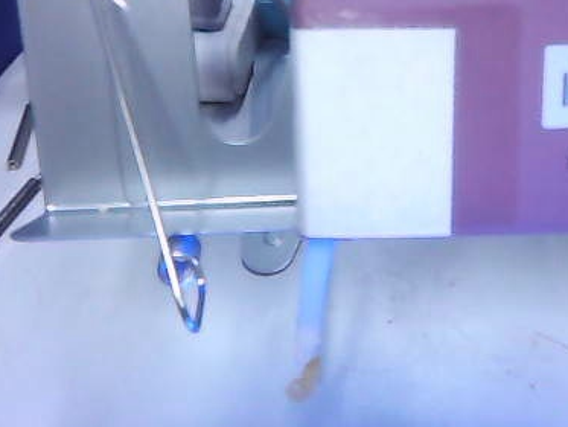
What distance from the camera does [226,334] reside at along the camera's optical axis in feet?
0.817

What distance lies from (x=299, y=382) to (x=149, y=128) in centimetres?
9.5

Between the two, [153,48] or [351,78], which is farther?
[153,48]

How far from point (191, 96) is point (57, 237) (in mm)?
53

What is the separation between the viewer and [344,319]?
248 millimetres

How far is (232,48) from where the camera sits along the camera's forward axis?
328 millimetres

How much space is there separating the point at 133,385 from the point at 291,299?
2.38 inches

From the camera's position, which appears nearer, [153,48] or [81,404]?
[153,48]

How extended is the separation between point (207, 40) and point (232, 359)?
0.517ft

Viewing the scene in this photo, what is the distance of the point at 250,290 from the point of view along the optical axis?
0.262 meters

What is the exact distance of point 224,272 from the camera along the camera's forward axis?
0.885ft

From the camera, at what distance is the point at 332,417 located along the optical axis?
0.221 m

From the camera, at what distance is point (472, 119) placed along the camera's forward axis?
14.6 centimetres

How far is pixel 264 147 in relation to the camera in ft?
0.635

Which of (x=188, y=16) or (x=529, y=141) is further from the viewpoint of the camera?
(x=188, y=16)

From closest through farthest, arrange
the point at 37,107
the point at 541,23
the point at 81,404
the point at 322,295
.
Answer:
the point at 541,23 → the point at 322,295 → the point at 37,107 → the point at 81,404

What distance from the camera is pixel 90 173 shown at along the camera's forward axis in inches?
7.85

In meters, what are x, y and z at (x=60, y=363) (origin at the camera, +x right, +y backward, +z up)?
(-0.075, -0.248, -0.051)

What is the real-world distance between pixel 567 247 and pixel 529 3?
0.483ft

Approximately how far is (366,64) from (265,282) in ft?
0.439

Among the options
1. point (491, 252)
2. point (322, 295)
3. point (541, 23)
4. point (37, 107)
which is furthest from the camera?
point (491, 252)

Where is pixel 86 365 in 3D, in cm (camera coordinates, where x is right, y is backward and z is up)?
(-6.6, -24.7, -5.1)

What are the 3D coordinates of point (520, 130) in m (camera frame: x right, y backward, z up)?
(0.051, -0.146, 0.018)
